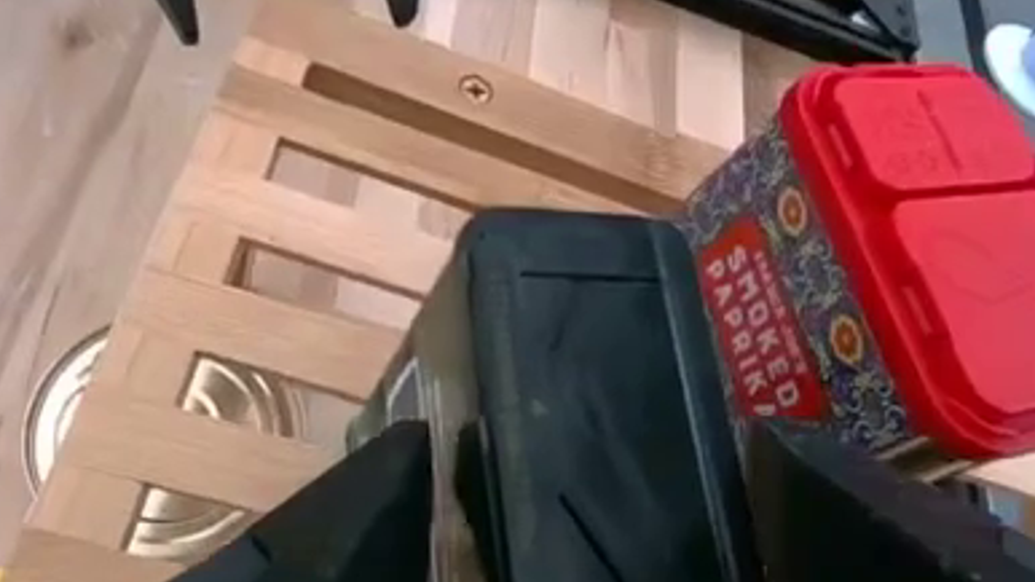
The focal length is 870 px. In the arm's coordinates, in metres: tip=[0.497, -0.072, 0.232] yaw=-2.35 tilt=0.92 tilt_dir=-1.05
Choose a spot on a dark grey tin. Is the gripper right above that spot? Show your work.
Dark grey tin: at (588, 454)
Where the gripper would land: (589, 467)
Offset right in the picture ≈ -0.005 m
Offset up in the picture ≈ -0.002 m
Picture right, in the arm's axes = (cos(yaw), sin(yaw)) = (cos(-2.35), sin(-2.35)) = (-0.703, -0.711)
Picture up, in the arm's axes = (-sin(yaw), cos(yaw)) = (0.711, -0.703)
Move = offset right × picture right + offset up × picture up = -0.005 × (-0.703, -0.711) + (-0.002) × (0.711, -0.703) = (0.002, 0.005) m
Goal = tip + move = (0.497, -0.072) + (0.002, 0.005) = (0.499, -0.067) m
Length of the move = √(0.002² + 0.005²) = 0.005 m
Lined up (within 0.02 m)? 0.005 < 0.02, so yes
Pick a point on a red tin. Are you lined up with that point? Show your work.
Red tin: at (912, 277)
Where the gripper would land: (589, 467)
Offset right in the picture ≈ 0.045 m
Offset up in the picture ≈ 0.029 m
Picture right, in the arm's axes = (cos(yaw), sin(yaw)) = (cos(-2.35), sin(-2.35)) = (-0.703, -0.711)
Picture up, in the arm's axes = (-sin(yaw), cos(yaw)) = (0.711, -0.703)
Move = offset right × picture right + offset up × picture up = 0.045 × (-0.703, -0.711) + 0.029 × (0.711, -0.703) = (-0.011, -0.052) m
Goal = tip + move = (0.497, -0.072) + (-0.011, -0.052) = (0.486, -0.124) m
Length of the move = √((-0.011)² + (-0.052)²) = 0.053 m
Lined up (within 0.02 m)? 0.053 ≥ 0.02, so no
